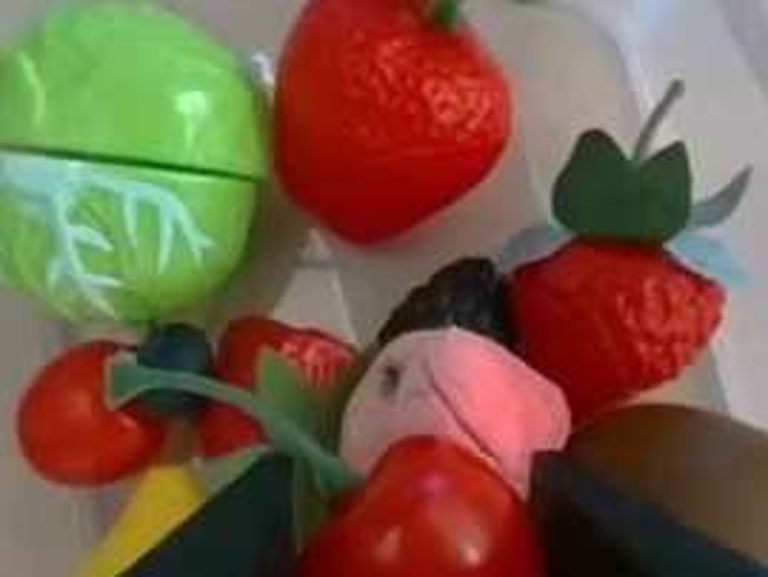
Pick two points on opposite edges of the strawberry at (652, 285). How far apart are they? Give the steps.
True size ~ 3.4 cm
Edge pixels: (565, 170), (701, 350)
Size in the image = sqrt((701 - 565)**2 + (350 - 170)**2) = 226 px
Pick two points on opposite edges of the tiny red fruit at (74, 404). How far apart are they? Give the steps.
True size ~ 2.2 cm
Edge pixels: (51, 361), (116, 479)
Size in the image = sqrt((116 - 51)**2 + (479 - 361)**2) = 135 px
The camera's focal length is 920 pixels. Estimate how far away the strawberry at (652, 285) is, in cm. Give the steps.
Depth = focal length * true size / size in the image = 920 * 3.4 / 226 = 13.8 cm
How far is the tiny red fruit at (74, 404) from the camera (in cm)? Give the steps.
Depth = focal length * true size / size in the image = 920 * 2.2 / 135 = 15.0 cm
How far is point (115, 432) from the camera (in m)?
0.14
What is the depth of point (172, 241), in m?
0.14
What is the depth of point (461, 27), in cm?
14.7
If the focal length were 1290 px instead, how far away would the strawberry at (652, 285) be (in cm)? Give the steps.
Depth = focal length * true size / size in the image = 1290 * 3.4 / 226 = 19.4 cm
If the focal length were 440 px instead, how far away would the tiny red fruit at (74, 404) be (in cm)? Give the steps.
Depth = focal length * true size / size in the image = 440 * 2.2 / 135 = 7.2 cm
